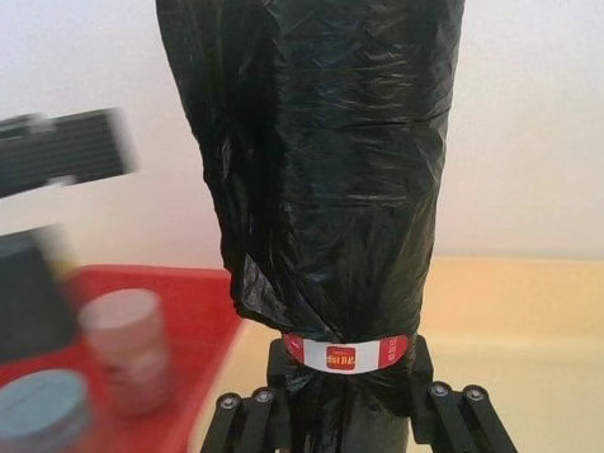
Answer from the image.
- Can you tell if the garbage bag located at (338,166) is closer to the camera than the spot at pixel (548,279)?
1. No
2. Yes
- 2. Yes
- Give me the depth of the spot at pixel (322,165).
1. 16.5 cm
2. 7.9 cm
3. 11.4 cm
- 3. 11.4 cm
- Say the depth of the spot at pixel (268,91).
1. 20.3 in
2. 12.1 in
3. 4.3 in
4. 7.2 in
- 3. 4.3 in
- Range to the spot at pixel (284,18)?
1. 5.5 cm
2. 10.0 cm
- 2. 10.0 cm
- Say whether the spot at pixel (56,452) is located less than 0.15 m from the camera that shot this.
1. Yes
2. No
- 2. No
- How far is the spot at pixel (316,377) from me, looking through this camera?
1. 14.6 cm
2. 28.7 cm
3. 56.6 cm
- 1. 14.6 cm
